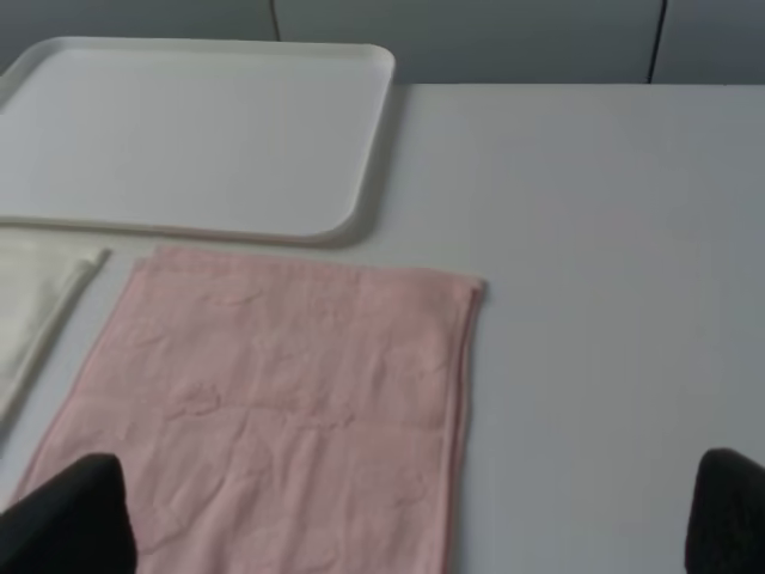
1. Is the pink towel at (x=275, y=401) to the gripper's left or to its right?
left
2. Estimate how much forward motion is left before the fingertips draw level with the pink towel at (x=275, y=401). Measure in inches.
11.1 inches
